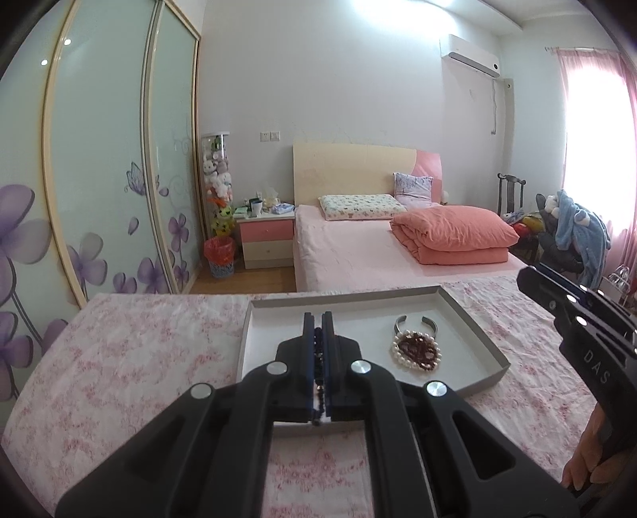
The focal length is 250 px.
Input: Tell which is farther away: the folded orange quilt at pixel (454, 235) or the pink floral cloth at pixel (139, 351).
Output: Farther: the folded orange quilt
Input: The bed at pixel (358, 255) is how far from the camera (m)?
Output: Roughly 1.298 m.
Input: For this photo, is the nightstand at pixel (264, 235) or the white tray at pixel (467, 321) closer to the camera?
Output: The white tray is closer.
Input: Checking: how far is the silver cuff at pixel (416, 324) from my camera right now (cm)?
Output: Close to 35.4 cm.
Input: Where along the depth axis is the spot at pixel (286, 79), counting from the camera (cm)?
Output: I'd say 172.4 cm.
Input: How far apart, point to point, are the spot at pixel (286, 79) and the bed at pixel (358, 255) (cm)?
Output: My estimate is 170.1 cm.
